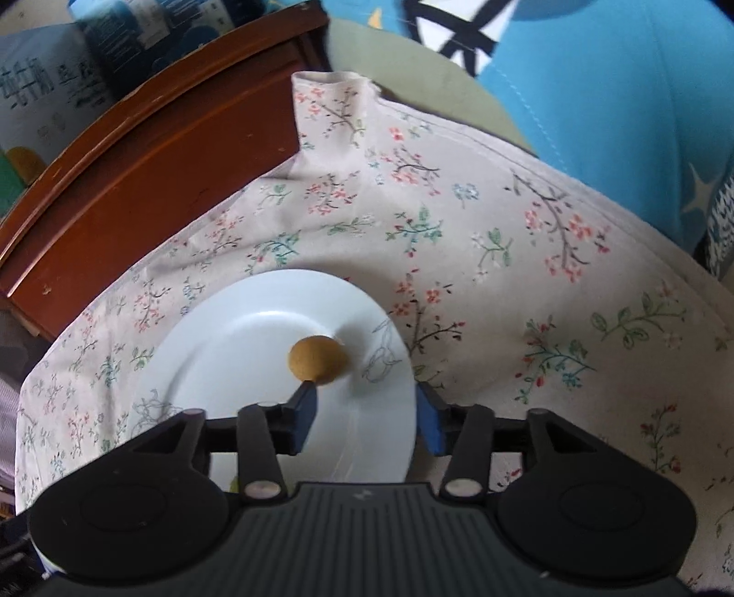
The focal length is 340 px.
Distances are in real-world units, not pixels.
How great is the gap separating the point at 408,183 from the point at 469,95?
101 mm

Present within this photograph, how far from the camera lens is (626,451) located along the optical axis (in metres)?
0.117

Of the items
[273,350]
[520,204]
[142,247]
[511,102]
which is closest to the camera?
[511,102]

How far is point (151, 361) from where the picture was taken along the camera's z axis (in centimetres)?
22.9

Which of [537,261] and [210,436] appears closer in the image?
[210,436]

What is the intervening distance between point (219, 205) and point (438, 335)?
25.9cm

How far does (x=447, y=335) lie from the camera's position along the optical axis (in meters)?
0.187

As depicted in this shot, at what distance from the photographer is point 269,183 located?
12.04 inches

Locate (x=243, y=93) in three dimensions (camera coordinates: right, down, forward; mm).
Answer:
(-108, -194, 251)

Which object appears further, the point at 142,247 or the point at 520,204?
the point at 142,247

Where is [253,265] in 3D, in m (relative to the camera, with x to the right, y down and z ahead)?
(-0.087, -0.035, 0.261)

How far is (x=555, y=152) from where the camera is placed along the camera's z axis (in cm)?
10.6

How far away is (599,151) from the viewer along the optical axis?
0.088m

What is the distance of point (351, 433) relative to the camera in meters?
0.163

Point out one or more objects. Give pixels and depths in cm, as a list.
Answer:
- plate (239,349): 21.9 cm
- blue shirt (597,92): 7.4 cm
- tan fruit (318,359): 17.1 cm

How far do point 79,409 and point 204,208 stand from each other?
0.248 metres

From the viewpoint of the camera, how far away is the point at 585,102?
0.265 feet

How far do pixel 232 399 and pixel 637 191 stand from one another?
0.756 feet
